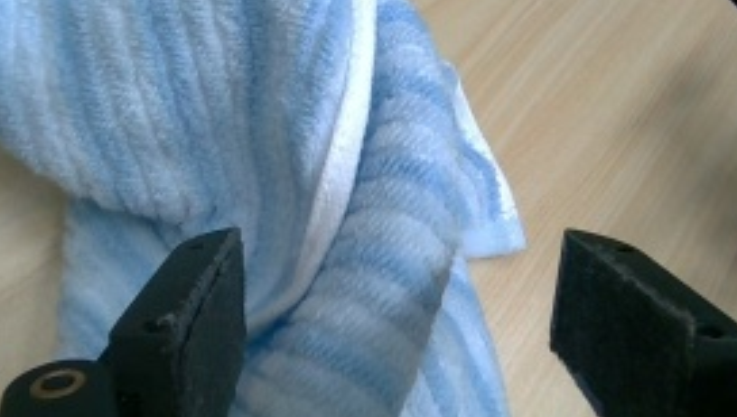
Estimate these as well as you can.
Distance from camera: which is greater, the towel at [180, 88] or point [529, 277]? point [529, 277]
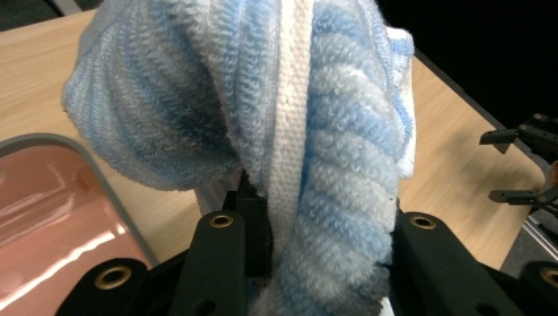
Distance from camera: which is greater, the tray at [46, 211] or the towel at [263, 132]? the tray
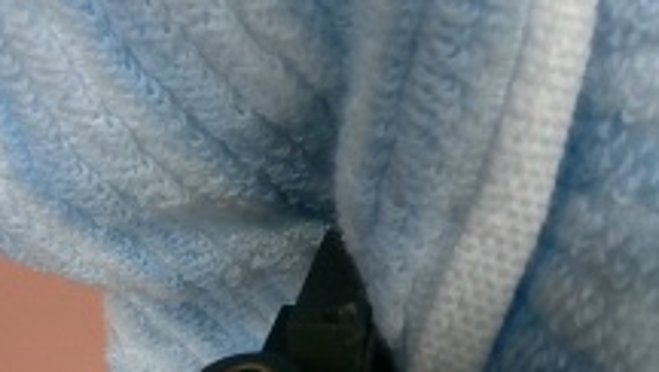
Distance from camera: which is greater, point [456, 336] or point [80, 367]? point [80, 367]
